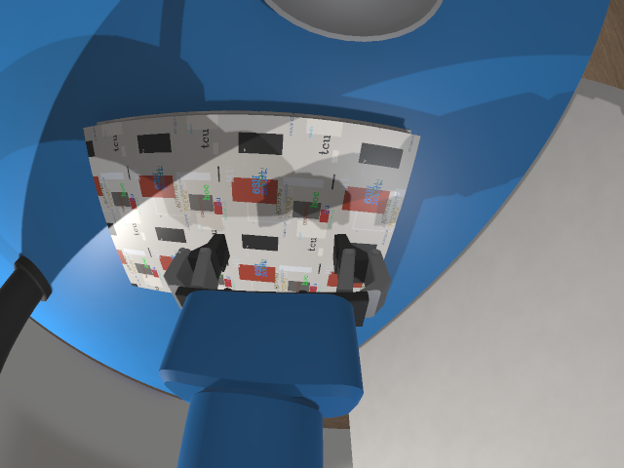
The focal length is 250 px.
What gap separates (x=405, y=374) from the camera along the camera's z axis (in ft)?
1.826

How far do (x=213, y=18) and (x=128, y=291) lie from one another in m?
0.293

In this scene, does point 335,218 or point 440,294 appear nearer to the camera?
point 335,218

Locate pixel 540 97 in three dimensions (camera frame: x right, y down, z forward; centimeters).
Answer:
(18.8, -11.2, 12.7)

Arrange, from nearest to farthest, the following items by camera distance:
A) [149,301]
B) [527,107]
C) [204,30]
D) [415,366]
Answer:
[204,30]
[527,107]
[149,301]
[415,366]

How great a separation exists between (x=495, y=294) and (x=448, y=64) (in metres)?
0.483

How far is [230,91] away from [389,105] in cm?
10.2

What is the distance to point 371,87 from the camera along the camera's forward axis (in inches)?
5.46

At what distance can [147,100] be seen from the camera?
0.136 metres

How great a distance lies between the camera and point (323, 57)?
0.128m

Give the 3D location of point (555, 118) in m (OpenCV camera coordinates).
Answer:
(0.215, -0.102, 0.134)

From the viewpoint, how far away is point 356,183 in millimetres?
159

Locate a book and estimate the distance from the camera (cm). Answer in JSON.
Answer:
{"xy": [249, 192], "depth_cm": 16.1}

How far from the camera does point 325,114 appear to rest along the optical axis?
0.150 meters

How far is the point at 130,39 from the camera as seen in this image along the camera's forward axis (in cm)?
10.7

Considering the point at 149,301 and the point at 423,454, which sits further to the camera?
the point at 423,454

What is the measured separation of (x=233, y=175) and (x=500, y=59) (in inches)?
8.26

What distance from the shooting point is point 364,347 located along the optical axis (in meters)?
0.764
